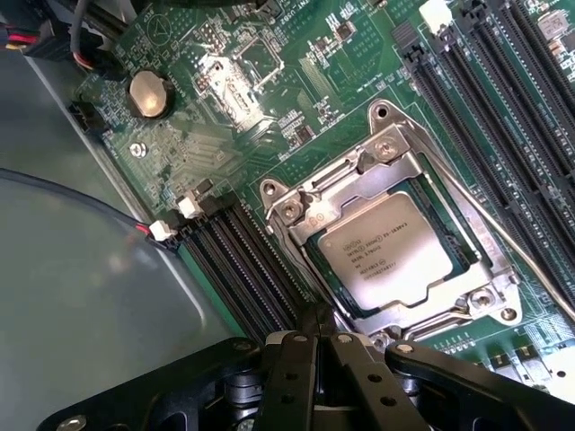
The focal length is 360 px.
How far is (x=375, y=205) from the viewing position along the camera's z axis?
13.9 cm

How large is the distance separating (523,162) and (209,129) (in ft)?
0.41

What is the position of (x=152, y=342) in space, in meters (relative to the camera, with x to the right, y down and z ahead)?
(-0.057, 0.052, 0.148)

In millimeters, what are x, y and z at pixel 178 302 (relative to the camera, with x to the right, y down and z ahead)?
(-53, 40, 172)

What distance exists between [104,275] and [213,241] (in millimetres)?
49

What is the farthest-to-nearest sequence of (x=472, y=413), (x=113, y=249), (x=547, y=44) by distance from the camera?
(x=113, y=249) > (x=547, y=44) > (x=472, y=413)

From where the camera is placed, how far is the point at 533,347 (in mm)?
141

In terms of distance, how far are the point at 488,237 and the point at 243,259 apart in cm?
10.5

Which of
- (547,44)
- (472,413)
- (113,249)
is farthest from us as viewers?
(113,249)

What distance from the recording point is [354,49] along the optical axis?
0.13 meters

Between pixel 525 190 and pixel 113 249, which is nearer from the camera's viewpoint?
pixel 525 190

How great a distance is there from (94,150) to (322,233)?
0.12m

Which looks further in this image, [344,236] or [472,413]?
[344,236]

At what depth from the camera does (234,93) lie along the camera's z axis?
0.15 metres

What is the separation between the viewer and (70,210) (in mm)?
149

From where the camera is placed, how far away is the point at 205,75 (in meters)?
0.15

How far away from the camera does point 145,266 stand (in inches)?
6.54

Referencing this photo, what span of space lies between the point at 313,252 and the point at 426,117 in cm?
7.1

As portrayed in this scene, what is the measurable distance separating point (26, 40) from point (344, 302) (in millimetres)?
166

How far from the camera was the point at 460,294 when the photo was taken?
138mm

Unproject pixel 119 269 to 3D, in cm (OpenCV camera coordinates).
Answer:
(-7.3, 2.2, 15.3)

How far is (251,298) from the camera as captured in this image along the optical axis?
0.568 ft

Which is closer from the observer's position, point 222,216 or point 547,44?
point 547,44
